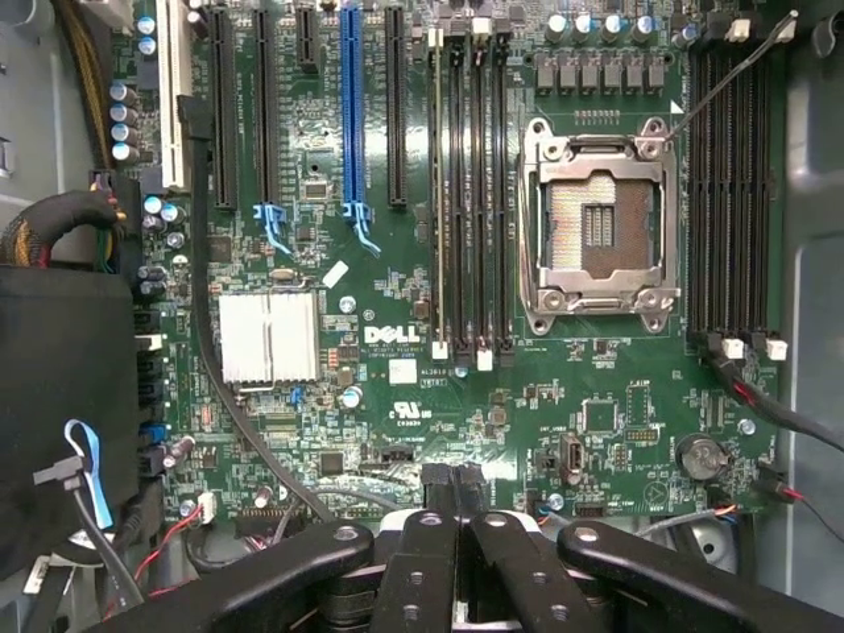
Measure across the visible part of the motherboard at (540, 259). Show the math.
True size: about 31.0 cm
Edges: (145, 259), (778, 259)
Size in the image = 778 - 145 = 633 px
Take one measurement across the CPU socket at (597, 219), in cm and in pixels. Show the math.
True size: about 8.4 cm
Edges: (597, 137), (599, 315)
Size in the image = sqrt((599 - 597)^2 + (315 - 137)^2) = 178 px
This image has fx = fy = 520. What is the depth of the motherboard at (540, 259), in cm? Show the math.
Distance = focal length * true size / size in the image = 520 * 31.0 / 633 = 25.5 cm
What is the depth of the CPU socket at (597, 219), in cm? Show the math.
Distance = focal length * true size / size in the image = 520 * 8.4 / 178 = 24.5 cm
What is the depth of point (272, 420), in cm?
25.5
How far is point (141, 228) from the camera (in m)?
0.248
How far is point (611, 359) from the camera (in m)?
0.254
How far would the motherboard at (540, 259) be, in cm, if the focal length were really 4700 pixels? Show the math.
Distance = focal length * true size / size in the image = 4700 * 31.0 / 633 = 230.2 cm
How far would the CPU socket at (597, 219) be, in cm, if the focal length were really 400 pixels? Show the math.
Distance = focal length * true size / size in the image = 400 * 8.4 / 178 = 18.9 cm
